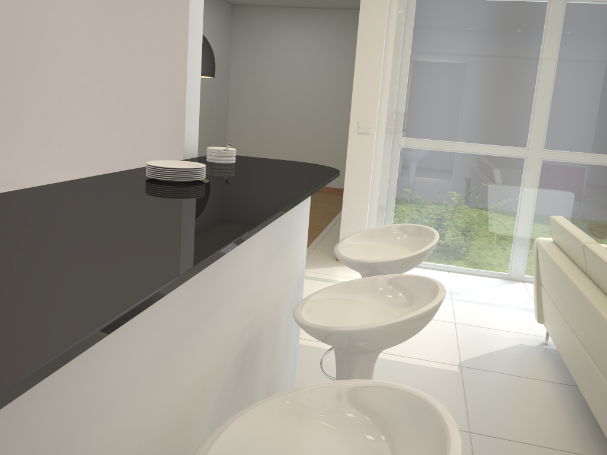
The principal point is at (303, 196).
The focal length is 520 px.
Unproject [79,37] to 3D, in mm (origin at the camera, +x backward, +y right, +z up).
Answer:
(-2529, -1078, 769)

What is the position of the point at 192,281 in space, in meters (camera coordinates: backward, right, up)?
(-1.19, -0.25, -0.19)

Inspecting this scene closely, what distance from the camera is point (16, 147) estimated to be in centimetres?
270

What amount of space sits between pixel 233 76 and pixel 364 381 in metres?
9.02

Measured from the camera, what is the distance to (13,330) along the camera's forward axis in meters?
0.63

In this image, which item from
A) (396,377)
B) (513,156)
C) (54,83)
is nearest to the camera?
(54,83)

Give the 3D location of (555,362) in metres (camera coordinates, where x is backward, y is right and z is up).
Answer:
(-3.38, 1.62, -1.07)

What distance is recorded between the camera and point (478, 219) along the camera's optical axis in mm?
5066

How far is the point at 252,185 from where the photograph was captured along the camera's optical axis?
1.87 m

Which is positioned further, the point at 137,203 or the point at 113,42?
the point at 113,42

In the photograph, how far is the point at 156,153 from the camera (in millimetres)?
2528

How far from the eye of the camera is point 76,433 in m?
0.82

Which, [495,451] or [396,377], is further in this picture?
[396,377]

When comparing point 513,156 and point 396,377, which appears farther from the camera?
point 513,156

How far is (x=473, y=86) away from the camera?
16.1 feet

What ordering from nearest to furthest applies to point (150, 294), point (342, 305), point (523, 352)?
point (150, 294) → point (342, 305) → point (523, 352)

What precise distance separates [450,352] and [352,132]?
2.37 metres

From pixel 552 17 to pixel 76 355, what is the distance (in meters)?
5.05

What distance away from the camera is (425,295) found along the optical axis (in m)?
1.61

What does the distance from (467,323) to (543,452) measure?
4.90 ft

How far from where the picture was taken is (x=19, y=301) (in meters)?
0.72

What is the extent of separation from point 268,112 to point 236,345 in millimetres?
8237

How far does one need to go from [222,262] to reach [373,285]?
0.61m
